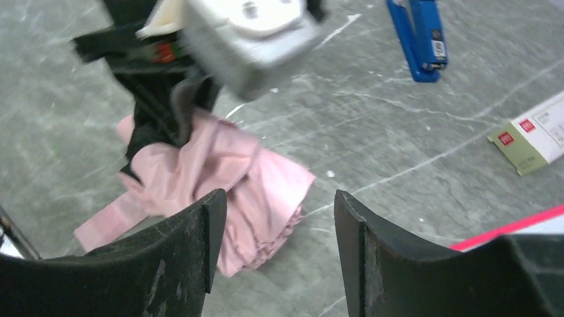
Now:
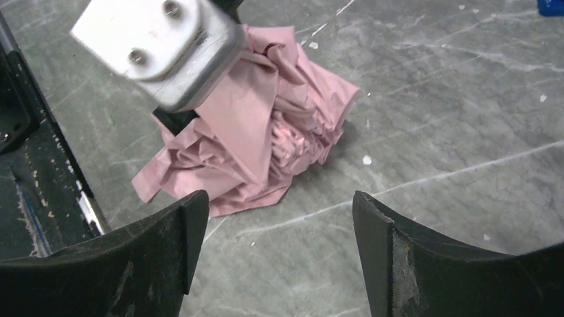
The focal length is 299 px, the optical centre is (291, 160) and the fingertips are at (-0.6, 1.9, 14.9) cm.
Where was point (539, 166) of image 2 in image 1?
[437, 169]
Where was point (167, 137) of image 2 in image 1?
[140, 162]
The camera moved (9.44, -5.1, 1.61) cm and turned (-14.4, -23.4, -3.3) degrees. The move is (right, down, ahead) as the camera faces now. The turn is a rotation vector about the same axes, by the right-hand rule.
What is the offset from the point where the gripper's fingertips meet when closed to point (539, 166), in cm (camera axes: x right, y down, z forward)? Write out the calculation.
In image 1: (437, 169)
Lens distortion: small
Without the rotation = (437, 169) rotated by (14.4, 23.4, 3.3) degrees = (650, 97)
Shift in x = 650 - 539 = 111 px
Pixels from centre = 650 - 291 = 359 px
Depth = (focal length * move right - pixels from centre * move ahead) / shift = (299 * 9.44 - 359 * 1.61) / 111 = (2822.56 - 577.99) / 111 = 2244.57 / 111 = 20.2 cm
Right of the camera ~ 17.0 cm
Down from the camera ~ 0.4 cm
Offset = (right, down, depth) - fingertips = (17.0, 0.4, 20.2) - (-0.6, 1.9, 14.9) = (17.6, -1.5, 5.3) cm
Between the fingers? no
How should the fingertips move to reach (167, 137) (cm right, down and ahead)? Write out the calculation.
In image 1: (140, 162)
Lens distortion: small
Without the rotation = (140, 162) rotated by (14.4, 23.4, 3.3) degrees = (274, 84)
Shift in x = 274 - 167 = 107 px
Pixels from centre = 274 - 291 = -17 px
Depth = (focal length * move right - pixels from centre * move ahead) / shift = (299 * 9.44 - (-17) * 1.61) / 107 = (2822.56 - (-27.37)) / 107 = 2849.93 / 107 = 26.6 cm
Right of the camera = (x - centre x) * depth / focal length = (167 - 291) * 26.6 / 299 = -11.0 cm
Down from the camera = (y - centre y) * depth / focal length = (137 - 160) * 26.6 / 299 = -2.0 cm
Offset = (right, down, depth) - fingertips = (-11.0, -2.0, 26.6) - (-0.6, 1.9, 14.9) = (-10.4, -3.9, 11.7) cm
Between the fingers? no
